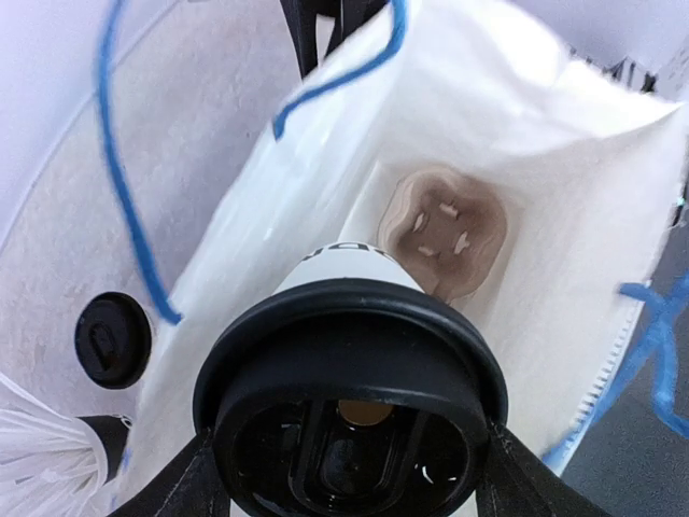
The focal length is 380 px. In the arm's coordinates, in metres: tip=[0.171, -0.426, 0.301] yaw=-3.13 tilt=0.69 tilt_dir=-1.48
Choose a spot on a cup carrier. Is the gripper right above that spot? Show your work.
Cup carrier: pixel (441, 233)
Where the gripper would land: (350, 447)
Error right in the image: about 0.075 m
Error up in the image: about 0.132 m
Image right, in the arm's axes = (cos(yaw), sin(yaw)) = (cos(-3.13), sin(-3.13)) = (-1.000, -0.012)
Image up, in the arm's axes = (-sin(yaw), cos(yaw)) = (0.012, -1.000)
Move = error right * image right + error up * image up = 0.075 * (-1.000, -0.012) + 0.132 * (0.012, -1.000) = (-0.073, -0.133) m
Goal = tip + move = (0.171, -0.426) + (-0.073, -0.133) = (0.098, -0.559) m
Distance to move = sqrt((-0.073)^2 + (-0.133)^2) = 0.152 m
Lined up (within 0.02 m)? 0.152 >= 0.02, so no
